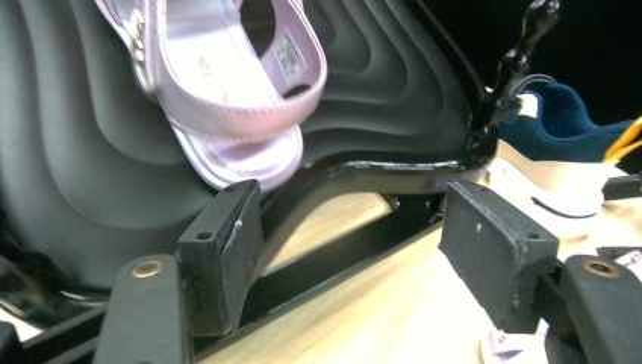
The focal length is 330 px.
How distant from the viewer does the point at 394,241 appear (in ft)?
0.847

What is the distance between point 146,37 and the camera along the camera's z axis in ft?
0.348

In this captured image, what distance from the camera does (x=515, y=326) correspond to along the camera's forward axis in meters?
0.077

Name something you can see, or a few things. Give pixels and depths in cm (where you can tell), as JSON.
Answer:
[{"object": "lilac sandal", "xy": [227, 97]}, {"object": "black rack", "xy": [82, 175], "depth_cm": 13.5}]

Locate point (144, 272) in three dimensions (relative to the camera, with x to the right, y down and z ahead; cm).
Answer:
(-3.6, 1.9, 6.7)

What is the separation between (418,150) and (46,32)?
0.194 metres

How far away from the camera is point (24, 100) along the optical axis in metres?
0.137

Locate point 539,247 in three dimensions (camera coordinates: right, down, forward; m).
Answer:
(0.048, 0.015, 0.071)

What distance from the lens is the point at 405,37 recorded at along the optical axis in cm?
23.0

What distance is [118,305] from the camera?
5.9cm

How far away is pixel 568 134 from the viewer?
263 mm

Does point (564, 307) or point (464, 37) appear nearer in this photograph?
point (564, 307)

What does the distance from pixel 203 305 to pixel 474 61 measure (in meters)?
0.228

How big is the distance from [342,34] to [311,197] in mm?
126

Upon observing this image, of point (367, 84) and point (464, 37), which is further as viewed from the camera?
point (464, 37)

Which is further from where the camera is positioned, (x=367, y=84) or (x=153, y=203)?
(x=367, y=84)

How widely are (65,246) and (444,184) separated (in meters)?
0.180

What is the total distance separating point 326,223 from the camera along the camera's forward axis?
0.275m
